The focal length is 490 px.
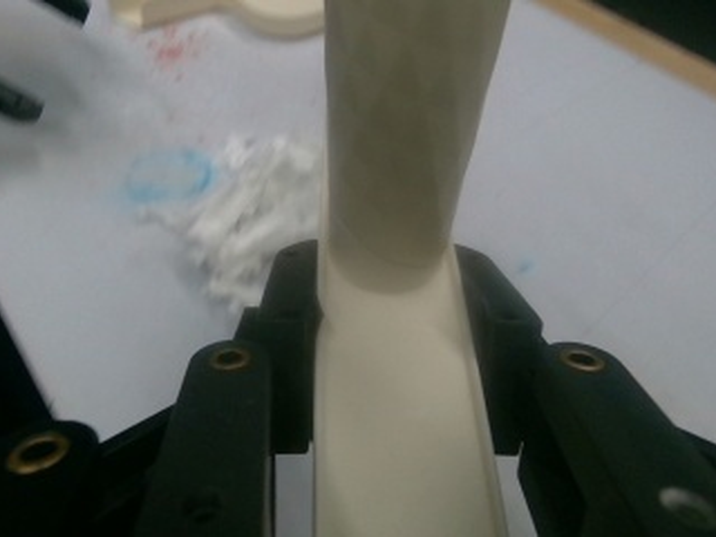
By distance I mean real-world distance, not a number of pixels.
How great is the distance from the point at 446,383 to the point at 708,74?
1.701 ft

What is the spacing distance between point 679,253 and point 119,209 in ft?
1.059

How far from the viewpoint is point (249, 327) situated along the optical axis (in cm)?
8.0

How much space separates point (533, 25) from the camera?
1.444ft

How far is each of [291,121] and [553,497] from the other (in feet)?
0.965

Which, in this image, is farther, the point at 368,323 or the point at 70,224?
the point at 70,224

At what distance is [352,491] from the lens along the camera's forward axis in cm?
6.9

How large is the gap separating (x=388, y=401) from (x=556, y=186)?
0.276 metres

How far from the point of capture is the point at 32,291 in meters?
0.227

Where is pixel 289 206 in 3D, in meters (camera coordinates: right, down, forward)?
(-0.039, -0.035, 0.274)

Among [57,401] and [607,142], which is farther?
[607,142]

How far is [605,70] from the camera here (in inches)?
16.00

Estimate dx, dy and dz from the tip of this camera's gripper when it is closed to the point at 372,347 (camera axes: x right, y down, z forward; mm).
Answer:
(-2, 7, -29)

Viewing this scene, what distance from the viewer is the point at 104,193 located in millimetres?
268

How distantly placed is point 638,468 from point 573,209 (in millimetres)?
277

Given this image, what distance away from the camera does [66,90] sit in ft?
1.043

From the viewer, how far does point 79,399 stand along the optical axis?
0.201 meters

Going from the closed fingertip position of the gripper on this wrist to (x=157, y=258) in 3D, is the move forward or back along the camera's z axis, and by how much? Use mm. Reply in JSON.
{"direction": "forward", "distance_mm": 134}

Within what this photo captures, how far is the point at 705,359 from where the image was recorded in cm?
25.1

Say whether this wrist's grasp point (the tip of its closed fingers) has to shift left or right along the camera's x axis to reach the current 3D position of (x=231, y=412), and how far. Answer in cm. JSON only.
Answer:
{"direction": "left", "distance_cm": 2.0}

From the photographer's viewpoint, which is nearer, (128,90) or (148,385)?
(148,385)

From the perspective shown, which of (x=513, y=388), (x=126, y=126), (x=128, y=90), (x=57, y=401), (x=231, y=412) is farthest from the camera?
(x=128, y=90)

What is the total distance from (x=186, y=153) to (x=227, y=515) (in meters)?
0.281

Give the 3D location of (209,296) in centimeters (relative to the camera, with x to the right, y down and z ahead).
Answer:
(-7.3, 1.4, 23.7)

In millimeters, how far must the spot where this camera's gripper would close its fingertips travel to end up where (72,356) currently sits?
168

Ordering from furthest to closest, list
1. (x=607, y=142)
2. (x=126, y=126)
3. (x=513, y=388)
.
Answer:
(x=607, y=142)
(x=126, y=126)
(x=513, y=388)

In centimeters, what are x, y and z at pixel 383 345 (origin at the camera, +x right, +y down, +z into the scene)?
(0.4, 1.3, 8.4)
